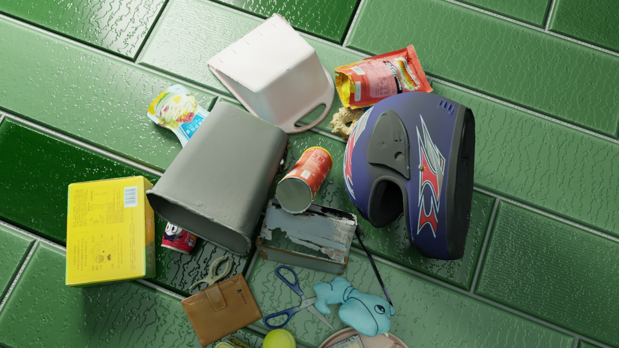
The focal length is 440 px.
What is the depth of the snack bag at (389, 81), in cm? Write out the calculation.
Edges: (338, 93), (422, 68)
Real size parallel to the image plane ≈ 19.4 cm
Size in pixels = √((422 − 338)² + (93 − 68)²) = 88 px
Distance = focal length × real size ÷ size in pixels = 440 × 19.4 ÷ 88 = 97.0 cm
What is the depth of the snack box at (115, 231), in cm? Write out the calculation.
Edges: (110, 178), (110, 281)
Real size parallel to the image plane ≈ 21.2 cm
Size in pixels = 281 − 178 = 103 px
Distance = focal length × real size ÷ size in pixels = 440 × 21.2 ÷ 103 = 90.6 cm
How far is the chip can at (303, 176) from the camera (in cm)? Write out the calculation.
Edges: (321, 147), (285, 210)
Real size parallel to the image plane ≈ 14.4 cm
Size in pixels = √((321 − 285)² + (210 − 147)²) = 73 px
Distance = focal length × real size ÷ size in pixels = 440 × 14.4 ÷ 73 = 86.8 cm
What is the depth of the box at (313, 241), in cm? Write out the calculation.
Edges: (262, 223), (350, 245)
Real size parallel to the image plane ≈ 18.0 cm
Size in pixels = √((350 − 262)² + (245 − 223)²) = 91 px
Distance = focal length × real size ÷ size in pixels = 440 × 18.0 ÷ 91 = 87.0 cm
